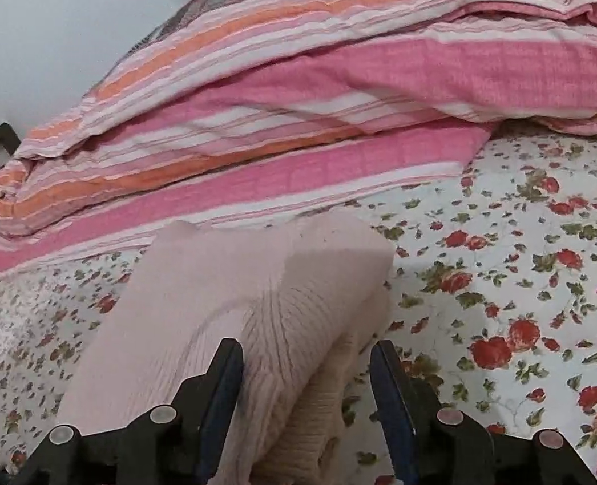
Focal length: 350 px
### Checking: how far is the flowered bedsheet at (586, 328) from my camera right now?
144 mm.

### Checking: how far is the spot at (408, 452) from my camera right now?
66 mm.

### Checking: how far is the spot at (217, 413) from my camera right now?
83 mm.

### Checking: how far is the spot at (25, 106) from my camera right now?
867 mm.

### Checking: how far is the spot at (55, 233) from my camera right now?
574 mm.

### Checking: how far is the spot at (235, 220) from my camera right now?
374 mm.

